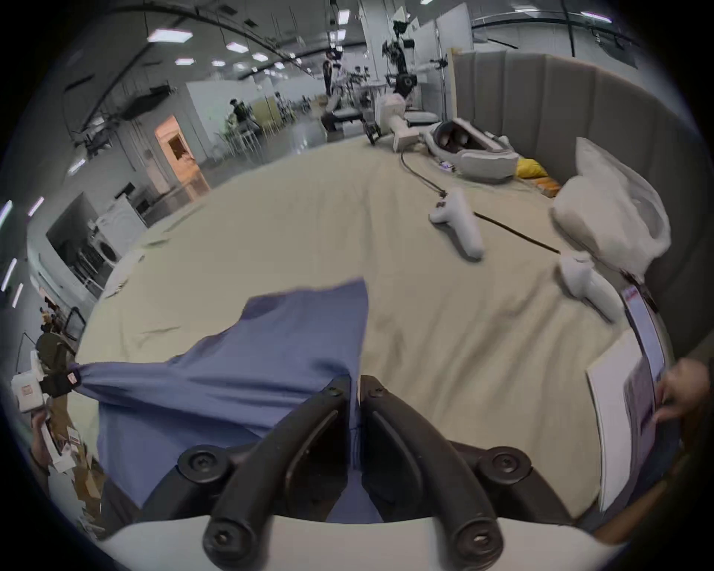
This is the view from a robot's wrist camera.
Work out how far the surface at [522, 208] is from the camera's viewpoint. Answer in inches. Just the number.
11.8
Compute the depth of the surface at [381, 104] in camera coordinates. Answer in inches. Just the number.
19.3
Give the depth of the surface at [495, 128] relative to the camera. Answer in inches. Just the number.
18.5
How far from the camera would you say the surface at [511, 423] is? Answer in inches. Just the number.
5.2
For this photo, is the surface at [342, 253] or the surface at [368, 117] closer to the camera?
surface at [342, 253]
